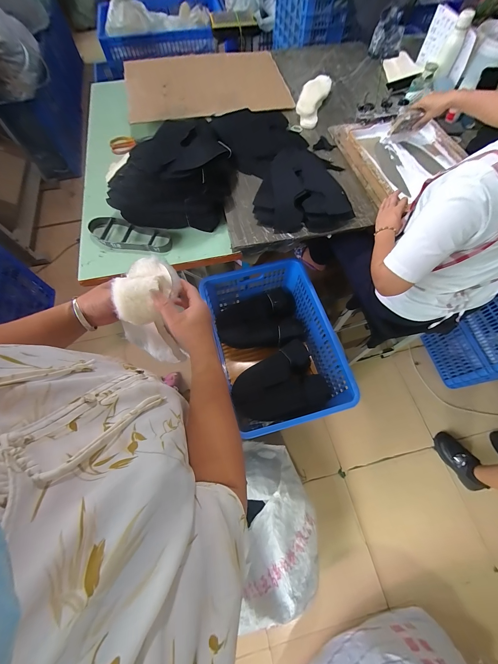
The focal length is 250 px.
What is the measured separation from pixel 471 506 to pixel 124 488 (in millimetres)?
1605

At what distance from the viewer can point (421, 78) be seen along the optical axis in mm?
1030

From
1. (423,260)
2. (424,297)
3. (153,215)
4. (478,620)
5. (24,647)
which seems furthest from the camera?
(478,620)

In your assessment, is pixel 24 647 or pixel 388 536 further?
pixel 388 536

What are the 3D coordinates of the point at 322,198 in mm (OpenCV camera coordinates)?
(229, -416, 786)

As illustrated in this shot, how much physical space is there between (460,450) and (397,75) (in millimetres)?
1760

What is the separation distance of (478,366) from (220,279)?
121.4 centimetres

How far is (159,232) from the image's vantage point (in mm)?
849

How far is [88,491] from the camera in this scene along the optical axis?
191 mm

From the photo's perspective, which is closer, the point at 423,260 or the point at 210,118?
the point at 423,260

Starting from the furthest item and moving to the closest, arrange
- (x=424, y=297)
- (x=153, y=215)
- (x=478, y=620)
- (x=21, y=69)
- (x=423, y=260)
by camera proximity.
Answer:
(x=21, y=69), (x=478, y=620), (x=153, y=215), (x=424, y=297), (x=423, y=260)

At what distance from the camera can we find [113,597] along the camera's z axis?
15.0cm

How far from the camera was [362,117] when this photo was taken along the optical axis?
92.2 centimetres

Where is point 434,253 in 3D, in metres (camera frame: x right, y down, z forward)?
(0.385, -0.162, 0.524)

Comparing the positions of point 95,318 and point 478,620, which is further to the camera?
point 478,620

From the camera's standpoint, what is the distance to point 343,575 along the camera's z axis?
1066mm

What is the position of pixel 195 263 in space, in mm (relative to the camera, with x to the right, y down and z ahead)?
(-175, -224, 830)

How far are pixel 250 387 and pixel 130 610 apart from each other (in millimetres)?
795

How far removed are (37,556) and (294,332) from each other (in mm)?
928

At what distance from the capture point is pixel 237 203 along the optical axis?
0.83m

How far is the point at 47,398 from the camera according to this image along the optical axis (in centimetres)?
24.3

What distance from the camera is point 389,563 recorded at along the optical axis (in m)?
1.08

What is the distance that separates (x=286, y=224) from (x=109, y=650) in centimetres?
85.2
